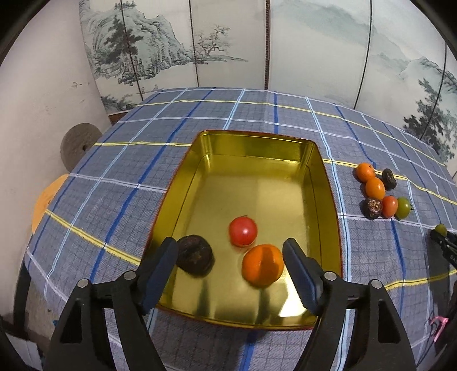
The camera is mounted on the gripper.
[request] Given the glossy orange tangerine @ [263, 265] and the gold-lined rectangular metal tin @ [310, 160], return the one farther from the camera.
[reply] gold-lined rectangular metal tin
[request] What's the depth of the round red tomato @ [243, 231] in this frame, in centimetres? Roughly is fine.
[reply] 17
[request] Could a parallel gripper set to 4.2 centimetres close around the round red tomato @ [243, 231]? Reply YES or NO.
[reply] YES
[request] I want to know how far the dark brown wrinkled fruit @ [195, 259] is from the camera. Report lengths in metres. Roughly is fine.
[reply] 0.16
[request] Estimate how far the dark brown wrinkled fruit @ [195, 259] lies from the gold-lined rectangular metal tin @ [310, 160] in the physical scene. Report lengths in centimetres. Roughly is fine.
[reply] 21
